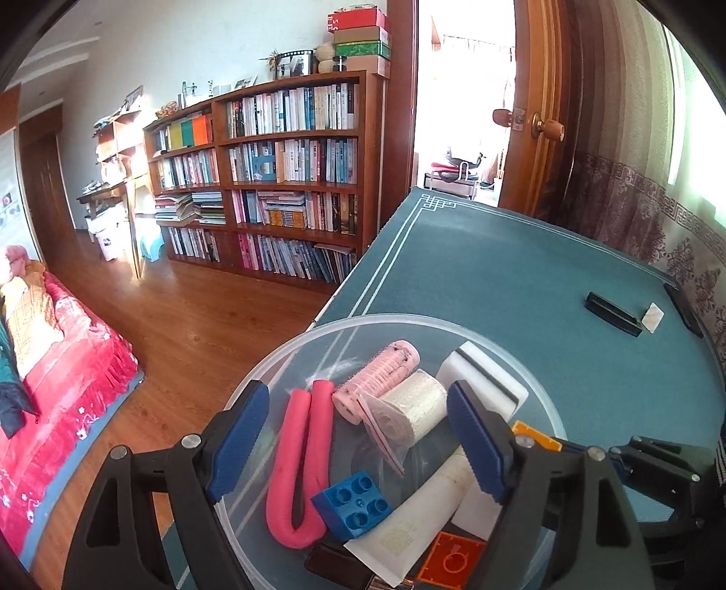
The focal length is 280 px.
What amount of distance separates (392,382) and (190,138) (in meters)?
1.842

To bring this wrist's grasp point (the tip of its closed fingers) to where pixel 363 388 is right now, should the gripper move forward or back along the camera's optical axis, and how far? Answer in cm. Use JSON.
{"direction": "forward", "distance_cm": 4.6}

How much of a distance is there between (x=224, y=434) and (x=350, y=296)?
23.0 cm

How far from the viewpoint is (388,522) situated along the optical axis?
0.380ft

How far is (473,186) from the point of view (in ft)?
8.492

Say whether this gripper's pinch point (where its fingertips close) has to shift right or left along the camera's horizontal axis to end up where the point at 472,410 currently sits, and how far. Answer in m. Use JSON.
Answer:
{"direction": "right", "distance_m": 0.041}

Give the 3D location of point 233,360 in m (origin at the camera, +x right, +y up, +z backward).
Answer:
(-0.533, -0.214, -1.094)

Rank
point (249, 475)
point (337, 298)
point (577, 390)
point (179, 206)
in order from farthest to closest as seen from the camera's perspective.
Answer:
1. point (179, 206)
2. point (337, 298)
3. point (577, 390)
4. point (249, 475)

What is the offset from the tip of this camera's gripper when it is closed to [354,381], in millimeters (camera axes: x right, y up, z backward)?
(-2, -12, -50)

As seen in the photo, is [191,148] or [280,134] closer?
[280,134]

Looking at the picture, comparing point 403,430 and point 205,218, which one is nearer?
point 403,430

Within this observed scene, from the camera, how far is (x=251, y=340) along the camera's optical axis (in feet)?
3.929

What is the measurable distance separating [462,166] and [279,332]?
2416mm

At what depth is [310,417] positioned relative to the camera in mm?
175

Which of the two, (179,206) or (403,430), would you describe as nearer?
(403,430)

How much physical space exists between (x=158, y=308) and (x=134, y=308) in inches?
9.15

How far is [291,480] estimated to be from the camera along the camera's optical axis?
0.464ft

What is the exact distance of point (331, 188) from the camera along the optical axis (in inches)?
44.96

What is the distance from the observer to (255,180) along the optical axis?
4.115 ft

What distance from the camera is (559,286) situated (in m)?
0.315

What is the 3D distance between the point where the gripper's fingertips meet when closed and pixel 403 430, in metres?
0.045

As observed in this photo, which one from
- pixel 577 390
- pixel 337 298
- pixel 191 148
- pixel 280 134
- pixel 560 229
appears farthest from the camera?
pixel 191 148

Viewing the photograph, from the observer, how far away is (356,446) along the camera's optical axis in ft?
0.562

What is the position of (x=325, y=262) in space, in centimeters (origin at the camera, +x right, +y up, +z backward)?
(-17.0, 24.8, -142.5)

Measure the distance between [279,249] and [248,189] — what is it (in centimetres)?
38.0

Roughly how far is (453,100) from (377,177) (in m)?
2.048

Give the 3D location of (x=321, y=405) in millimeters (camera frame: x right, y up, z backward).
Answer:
(-24, -63, -176)
